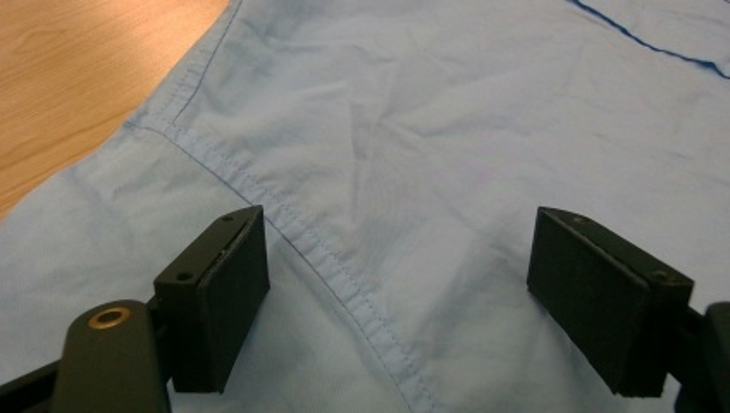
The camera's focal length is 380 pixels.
### Of pixel column 142, row 341 and pixel column 369, row 343, which sits deeper in the scene?
Pixel column 369, row 343

### Work out how far pixel column 169, row 35 is from pixel column 369, row 343. [cm]
15.0 cm

### the depth at pixel column 121, row 212? [cm]
10.6 cm

### I want to know how far pixel column 574, row 382 is from the camera. [cm]
8.7 cm

